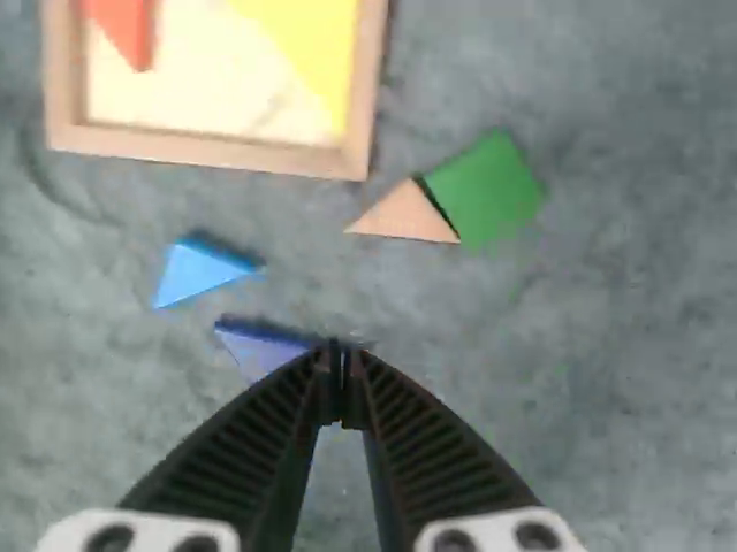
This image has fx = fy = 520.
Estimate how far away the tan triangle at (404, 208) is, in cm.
20.6
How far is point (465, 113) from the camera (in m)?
0.204
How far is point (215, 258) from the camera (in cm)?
20.9
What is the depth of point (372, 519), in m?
0.247
